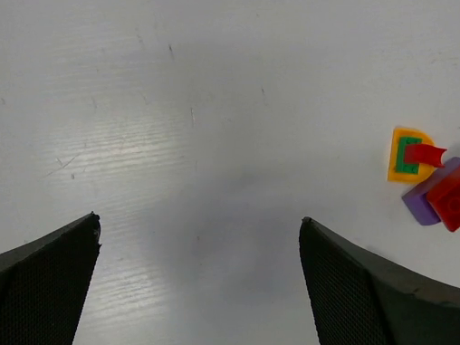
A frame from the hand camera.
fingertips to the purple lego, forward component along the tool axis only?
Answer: It's 10.3 cm.
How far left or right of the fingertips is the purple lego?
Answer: It comes to 18.1 cm right.
